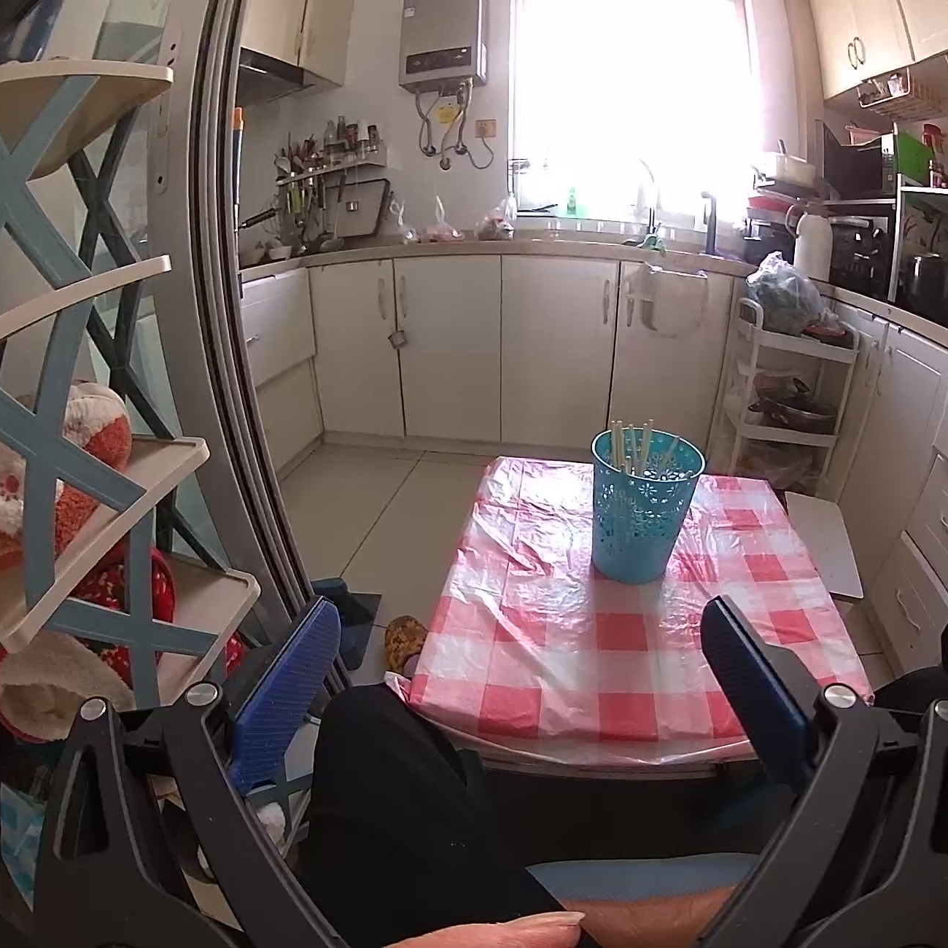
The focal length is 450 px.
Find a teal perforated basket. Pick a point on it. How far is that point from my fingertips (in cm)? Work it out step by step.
Where the fingertips would meet: pixel (516, 590), depth ≈ 13.1 cm
Teal perforated basket: pixel (639, 515), depth ≈ 47.2 cm
Ahead = object depth - fingertip depth = 47.2 - 13.1 = 34.1 cm
Right of the fingertips ≈ 13.3 cm
Down from the fingertips ≈ 1.1 cm
Distance = sqrt(ahead^2 + right^2 + down^2) = sqrt(34.1^2 + 13.3^2 + 1.1^2) = 36.6 cm
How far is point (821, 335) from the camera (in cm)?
100.4
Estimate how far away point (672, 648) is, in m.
0.439
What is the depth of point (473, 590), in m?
0.518
